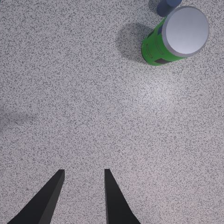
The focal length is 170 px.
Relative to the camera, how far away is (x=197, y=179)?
0.408m

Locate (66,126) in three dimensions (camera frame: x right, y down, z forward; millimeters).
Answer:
(-98, 31, 362)

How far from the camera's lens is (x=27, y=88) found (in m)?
0.343

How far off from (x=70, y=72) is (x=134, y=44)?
0.139m

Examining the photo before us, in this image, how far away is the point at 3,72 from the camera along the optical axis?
33.4cm

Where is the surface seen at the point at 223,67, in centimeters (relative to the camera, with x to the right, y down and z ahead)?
(23.4, -9.5, 37.0)

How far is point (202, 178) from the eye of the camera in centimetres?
40.8

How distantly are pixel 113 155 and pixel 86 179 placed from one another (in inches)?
3.25

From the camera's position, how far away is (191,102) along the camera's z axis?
376 millimetres

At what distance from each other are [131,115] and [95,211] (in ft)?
0.786

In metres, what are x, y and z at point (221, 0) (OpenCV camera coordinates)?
(0.216, -0.221, 0.347)

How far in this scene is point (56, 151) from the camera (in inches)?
14.50

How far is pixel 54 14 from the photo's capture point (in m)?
0.325

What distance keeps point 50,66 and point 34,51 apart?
0.039m

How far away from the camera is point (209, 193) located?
417 mm

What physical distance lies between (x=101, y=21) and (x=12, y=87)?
221mm

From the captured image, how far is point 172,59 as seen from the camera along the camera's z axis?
0.879ft
